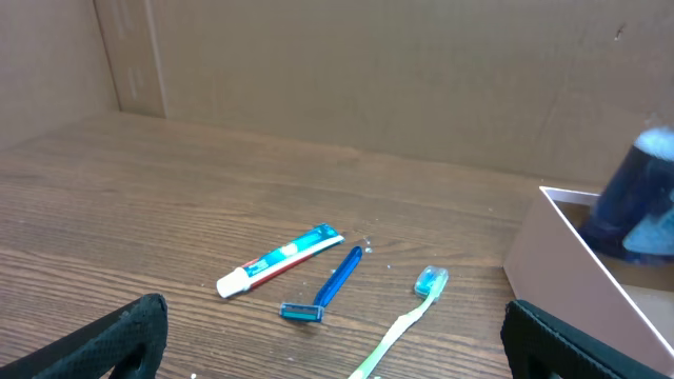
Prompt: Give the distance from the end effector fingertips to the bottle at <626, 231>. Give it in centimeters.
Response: about 29.4 cm

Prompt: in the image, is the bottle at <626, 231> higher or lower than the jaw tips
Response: higher

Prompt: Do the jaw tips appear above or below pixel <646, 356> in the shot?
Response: above

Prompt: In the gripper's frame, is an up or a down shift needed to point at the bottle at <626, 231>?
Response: down

